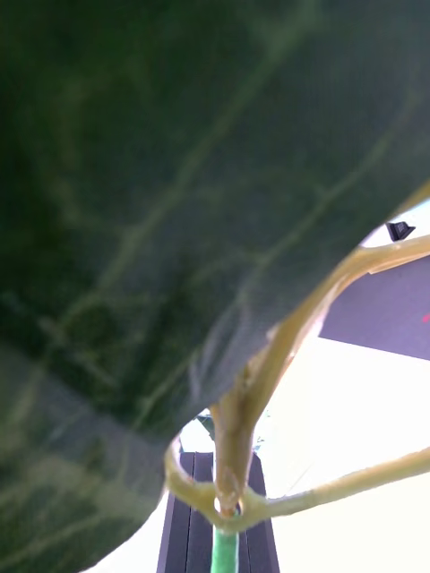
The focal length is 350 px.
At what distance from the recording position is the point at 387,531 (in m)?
0.396

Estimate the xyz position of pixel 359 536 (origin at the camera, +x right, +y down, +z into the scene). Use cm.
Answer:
(17.5, 29.2, 40.7)

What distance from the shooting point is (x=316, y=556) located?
416 mm

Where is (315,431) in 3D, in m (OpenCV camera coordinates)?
(0.169, 0.232, 0.561)

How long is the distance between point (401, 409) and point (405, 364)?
0.318 ft

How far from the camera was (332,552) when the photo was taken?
0.408m

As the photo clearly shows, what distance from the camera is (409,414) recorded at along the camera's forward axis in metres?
0.504

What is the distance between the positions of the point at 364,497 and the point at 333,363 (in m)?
0.285

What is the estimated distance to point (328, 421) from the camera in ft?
1.885

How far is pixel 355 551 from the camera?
0.397 metres

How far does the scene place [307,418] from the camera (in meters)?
0.603

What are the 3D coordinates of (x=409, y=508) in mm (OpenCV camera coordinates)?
(231, 255, 402)

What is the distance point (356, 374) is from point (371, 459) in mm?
180

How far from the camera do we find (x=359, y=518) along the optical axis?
0.423 meters

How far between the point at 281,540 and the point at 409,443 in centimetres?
21.2

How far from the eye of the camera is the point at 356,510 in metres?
0.434
